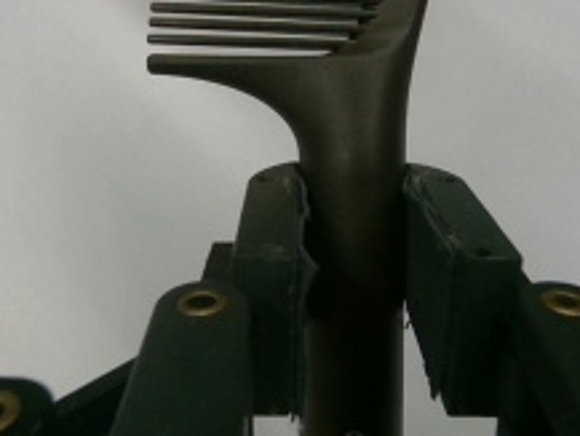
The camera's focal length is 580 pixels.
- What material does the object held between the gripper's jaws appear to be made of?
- It appears to be made of hard plastic.
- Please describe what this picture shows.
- The picture shows a dark comb with its teeth pointing to the left, positioned upright between the two dark jaws of a gripper against a plain pale grey background.
- Compute the depth of the spot at pixel (30, 322) in camera coordinates. Report lengths in centimeters. Answer in a sentence.
- I'd estimate 18.9 centimetres.
- Say which is nearer to the lens: the spot at pixel (511, 164) or the black comb at pixel (346, 60). Tell me briefly.
- The black comb at pixel (346, 60).
- What's the camera's distance to the spot at pixel (193, 263), in centimeters? Tell me briefly.
- About 19.7 centimetres from the camera.
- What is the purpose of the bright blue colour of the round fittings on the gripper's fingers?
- The fittings are brass-coloured, not blue.
